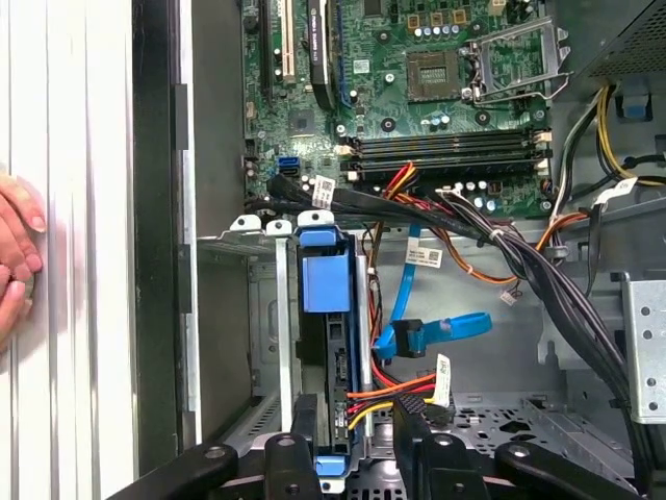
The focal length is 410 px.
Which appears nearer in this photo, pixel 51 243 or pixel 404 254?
pixel 404 254

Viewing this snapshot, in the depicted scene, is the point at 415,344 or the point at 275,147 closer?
the point at 415,344

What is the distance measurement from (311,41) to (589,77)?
200mm

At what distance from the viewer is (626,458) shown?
220 millimetres

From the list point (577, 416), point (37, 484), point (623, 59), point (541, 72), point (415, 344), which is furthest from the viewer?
point (37, 484)

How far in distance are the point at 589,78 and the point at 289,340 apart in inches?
11.14

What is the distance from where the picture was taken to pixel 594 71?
28.3 centimetres

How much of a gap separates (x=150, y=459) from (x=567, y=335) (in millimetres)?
210

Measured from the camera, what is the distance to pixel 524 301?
0.333 meters

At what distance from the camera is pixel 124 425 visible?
0.366 m

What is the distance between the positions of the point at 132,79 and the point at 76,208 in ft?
0.795

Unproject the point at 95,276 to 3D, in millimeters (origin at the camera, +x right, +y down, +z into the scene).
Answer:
(-216, 20, 376)

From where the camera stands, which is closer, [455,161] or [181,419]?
[181,419]

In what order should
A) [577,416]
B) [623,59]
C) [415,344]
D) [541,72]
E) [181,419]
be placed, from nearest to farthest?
[181,419] → [415,344] → [623,59] → [577,416] → [541,72]

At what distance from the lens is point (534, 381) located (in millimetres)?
327

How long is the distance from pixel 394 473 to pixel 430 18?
33.4 cm

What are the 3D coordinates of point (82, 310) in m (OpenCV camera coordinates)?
(-0.228, 0.052, 0.376)

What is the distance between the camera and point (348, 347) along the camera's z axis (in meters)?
0.199

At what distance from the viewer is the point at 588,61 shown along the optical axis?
274mm

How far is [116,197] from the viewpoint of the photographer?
37.8cm

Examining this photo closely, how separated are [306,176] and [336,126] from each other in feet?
0.160

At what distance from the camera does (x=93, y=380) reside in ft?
1.220

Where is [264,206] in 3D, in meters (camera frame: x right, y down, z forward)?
(-0.046, -0.034, 0.292)
